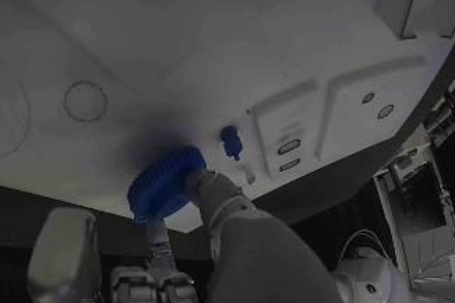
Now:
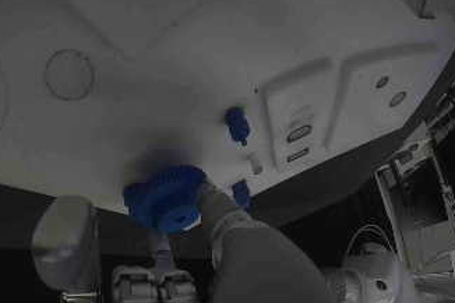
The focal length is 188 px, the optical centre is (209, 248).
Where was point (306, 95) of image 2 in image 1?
[293, 114]
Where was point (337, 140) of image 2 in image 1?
[327, 150]
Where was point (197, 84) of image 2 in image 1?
[195, 108]
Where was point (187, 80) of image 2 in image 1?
[187, 105]
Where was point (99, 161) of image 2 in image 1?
[109, 172]
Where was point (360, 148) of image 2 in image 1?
[353, 156]
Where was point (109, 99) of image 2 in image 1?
[119, 122]
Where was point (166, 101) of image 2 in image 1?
[169, 122]
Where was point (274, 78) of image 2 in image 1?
[264, 101]
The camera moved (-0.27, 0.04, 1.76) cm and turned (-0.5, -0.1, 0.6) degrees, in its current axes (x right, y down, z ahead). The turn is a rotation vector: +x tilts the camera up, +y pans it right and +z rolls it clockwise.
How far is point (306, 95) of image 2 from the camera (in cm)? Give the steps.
Match in image 1: (293, 114)
Lens distortion: too large to triangulate
Depth by eye ≈ 10.2 cm
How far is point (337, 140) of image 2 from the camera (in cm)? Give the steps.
Match in image 1: (327, 150)
Lens distortion: too large to triangulate
Depth by eye ≈ 16.6 cm
